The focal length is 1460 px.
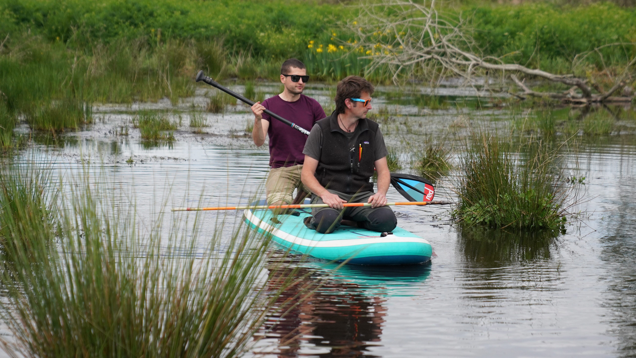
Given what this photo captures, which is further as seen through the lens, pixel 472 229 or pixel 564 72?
pixel 564 72

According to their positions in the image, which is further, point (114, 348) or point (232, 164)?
point (232, 164)

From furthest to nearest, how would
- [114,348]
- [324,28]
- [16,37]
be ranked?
[324,28], [16,37], [114,348]

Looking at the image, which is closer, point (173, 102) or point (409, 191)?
point (409, 191)

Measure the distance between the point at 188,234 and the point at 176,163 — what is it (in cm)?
639

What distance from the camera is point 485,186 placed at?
13.5 m

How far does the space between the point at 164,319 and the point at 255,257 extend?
519 mm

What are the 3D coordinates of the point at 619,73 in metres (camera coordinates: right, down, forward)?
(8.44, -2.94, 40.78)

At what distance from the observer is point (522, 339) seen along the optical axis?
812 cm

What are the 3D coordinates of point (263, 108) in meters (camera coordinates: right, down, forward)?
(-0.49, -0.63, 13.02)

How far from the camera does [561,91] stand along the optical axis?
137ft

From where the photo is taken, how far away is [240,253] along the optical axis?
671 centimetres

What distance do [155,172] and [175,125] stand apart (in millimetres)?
7720

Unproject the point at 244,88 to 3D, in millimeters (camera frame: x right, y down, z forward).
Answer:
(-1685, -2080, 33625)

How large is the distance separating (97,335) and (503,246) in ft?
23.2

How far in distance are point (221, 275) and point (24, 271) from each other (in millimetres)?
1450

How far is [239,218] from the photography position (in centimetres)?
1458

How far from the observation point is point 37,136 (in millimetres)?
21766

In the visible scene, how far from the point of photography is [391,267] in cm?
1115

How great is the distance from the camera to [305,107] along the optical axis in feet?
45.6

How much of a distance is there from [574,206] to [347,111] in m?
4.73

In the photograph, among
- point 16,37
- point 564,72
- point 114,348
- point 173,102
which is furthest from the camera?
point 564,72

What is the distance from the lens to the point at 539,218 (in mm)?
13406
